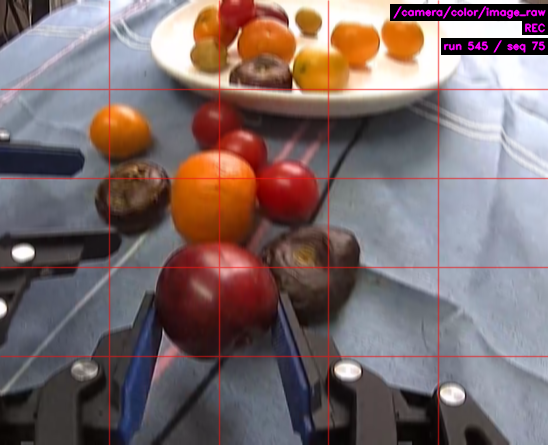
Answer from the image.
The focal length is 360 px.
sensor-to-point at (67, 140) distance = 0.222 m
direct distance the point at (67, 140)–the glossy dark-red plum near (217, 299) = 0.196 m
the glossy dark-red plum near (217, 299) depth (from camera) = 0.100 m
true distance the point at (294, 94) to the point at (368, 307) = 0.115 m
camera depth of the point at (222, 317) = 0.099 m
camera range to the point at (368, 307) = 0.150 m
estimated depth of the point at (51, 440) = 0.048 m
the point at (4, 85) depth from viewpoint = 0.298 m
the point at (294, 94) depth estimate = 0.186 m
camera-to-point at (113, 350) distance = 0.084 m
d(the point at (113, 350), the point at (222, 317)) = 0.032 m
